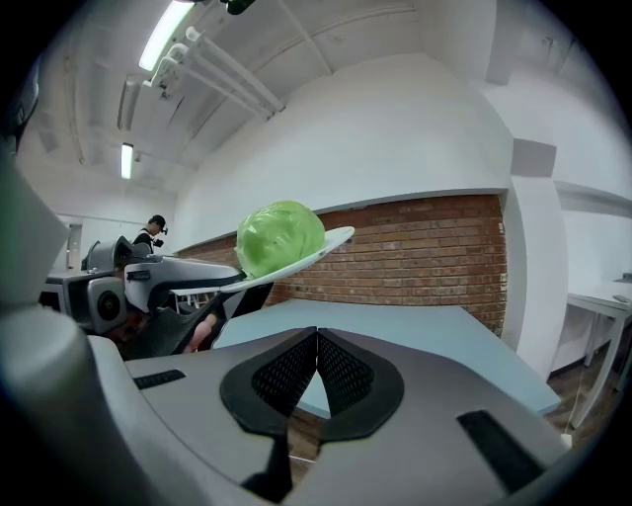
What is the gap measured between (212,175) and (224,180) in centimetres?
53.4

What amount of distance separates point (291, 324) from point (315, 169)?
102.3 centimetres

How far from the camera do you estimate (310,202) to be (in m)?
1.01

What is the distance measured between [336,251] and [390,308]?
1.699 feet

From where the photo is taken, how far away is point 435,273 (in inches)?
29.18

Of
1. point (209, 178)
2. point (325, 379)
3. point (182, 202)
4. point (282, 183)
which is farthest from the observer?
point (182, 202)

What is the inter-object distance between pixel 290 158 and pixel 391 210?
91.2cm

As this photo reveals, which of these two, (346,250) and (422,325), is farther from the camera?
(346,250)

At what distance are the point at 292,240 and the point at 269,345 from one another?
0.236 feet

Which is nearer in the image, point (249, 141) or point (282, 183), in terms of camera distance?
point (282, 183)

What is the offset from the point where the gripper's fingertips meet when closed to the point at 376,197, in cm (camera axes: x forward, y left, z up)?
(69.7, -35.0, 38.3)

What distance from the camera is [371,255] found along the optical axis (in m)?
0.93

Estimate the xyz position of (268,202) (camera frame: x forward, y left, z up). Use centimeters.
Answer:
(122.0, 43.2, 45.0)

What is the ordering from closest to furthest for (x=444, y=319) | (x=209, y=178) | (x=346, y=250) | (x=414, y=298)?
(x=444, y=319)
(x=414, y=298)
(x=346, y=250)
(x=209, y=178)

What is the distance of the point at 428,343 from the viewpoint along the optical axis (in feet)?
1.33

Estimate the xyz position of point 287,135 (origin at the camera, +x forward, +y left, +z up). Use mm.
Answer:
(1162, 279, 1099)

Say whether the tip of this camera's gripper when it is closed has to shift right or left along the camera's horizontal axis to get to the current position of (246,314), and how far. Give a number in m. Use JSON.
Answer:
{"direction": "left", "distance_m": 0.425}

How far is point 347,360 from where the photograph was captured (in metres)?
0.07

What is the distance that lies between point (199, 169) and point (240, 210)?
6.949ft

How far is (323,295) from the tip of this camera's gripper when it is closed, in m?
1.01

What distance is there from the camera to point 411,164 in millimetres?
705

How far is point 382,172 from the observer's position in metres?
0.79

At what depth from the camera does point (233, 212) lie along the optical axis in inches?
58.07

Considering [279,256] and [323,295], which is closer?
[279,256]

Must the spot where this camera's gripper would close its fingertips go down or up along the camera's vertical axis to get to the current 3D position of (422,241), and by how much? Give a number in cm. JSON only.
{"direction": "up", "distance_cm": 12.6}

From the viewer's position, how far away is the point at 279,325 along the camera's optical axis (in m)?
0.67

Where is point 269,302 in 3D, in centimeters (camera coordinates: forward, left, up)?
(134.4, 46.4, -46.8)
